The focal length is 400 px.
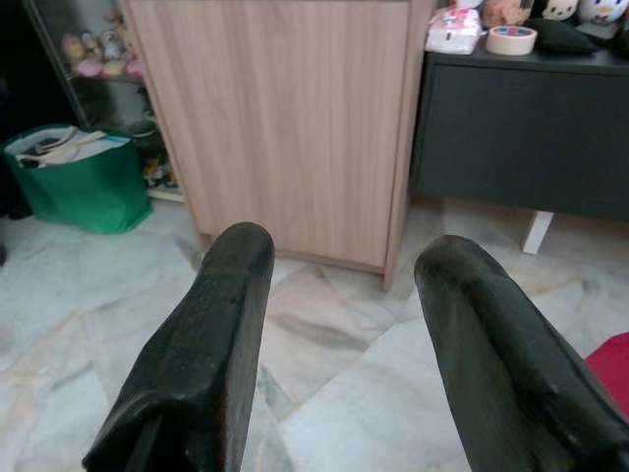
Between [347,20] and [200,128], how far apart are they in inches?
16.33

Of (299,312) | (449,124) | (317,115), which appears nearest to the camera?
(317,115)

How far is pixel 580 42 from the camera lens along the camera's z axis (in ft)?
2.629

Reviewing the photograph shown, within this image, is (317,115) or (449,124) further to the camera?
(449,124)

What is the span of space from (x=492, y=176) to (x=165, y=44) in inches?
30.65

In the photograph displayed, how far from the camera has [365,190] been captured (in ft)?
2.896

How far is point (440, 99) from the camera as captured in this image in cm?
86.8

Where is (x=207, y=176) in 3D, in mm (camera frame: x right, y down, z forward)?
(-270, -152, 998)

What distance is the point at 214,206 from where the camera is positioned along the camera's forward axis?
1.060m

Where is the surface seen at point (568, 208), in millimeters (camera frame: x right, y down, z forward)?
(600, -68, 937)

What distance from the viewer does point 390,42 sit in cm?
66.9

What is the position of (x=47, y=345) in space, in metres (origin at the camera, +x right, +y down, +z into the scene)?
(-0.663, 0.268, 0.983)

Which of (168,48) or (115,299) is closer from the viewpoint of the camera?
(168,48)

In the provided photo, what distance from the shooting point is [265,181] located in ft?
3.121

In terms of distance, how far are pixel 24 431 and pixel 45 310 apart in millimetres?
335

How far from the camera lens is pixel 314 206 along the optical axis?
3.136ft

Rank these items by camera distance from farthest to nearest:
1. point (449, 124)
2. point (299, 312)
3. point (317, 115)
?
1. point (299, 312)
2. point (449, 124)
3. point (317, 115)

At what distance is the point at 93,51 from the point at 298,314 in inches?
40.92

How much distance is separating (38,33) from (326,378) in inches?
48.11

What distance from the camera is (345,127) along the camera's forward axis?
0.797 meters

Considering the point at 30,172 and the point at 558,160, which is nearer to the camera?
the point at 558,160

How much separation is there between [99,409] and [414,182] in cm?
89.9

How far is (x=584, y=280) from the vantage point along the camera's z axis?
1076 millimetres
